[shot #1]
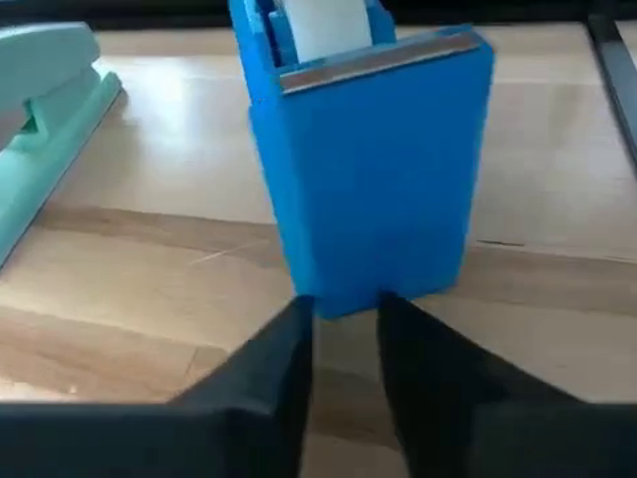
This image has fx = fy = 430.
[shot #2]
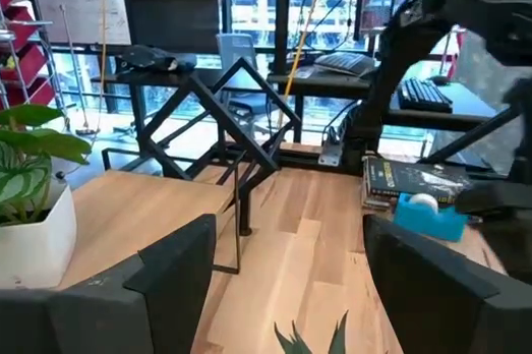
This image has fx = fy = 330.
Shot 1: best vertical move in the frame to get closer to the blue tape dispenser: up
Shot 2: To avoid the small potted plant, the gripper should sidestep right.
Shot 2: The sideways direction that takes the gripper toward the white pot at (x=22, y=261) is left.
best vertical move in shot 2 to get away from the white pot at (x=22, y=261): up
